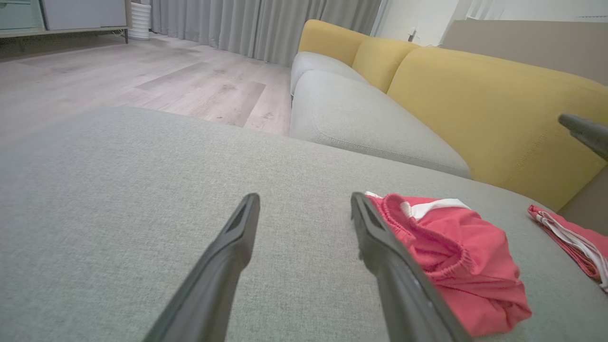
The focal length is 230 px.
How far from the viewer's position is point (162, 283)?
0.177m

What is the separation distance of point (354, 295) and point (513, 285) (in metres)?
0.152

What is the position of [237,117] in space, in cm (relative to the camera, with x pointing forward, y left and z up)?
(143.1, 41.2, 39.5)

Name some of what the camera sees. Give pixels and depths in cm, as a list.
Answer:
- yellow backrest (489, 105): 76.5 cm
- garment (451, 256): 21.1 cm

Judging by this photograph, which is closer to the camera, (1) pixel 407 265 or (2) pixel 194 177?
(1) pixel 407 265

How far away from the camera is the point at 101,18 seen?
186.6 cm

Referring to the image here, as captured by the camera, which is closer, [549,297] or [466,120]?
[549,297]

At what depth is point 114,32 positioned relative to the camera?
7.771 feet

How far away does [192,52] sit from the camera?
8.703 ft

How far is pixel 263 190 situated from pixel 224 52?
11.513 ft

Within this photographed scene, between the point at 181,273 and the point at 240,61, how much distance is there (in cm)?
323.5

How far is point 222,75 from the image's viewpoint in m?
2.157

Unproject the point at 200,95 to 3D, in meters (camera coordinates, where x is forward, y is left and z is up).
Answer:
(1.576, 0.711, 0.588)

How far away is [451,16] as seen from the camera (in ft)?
5.066

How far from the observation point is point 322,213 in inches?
11.00

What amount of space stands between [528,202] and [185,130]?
30.04 inches

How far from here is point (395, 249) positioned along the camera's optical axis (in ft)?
0.240

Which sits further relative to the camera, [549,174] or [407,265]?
[549,174]
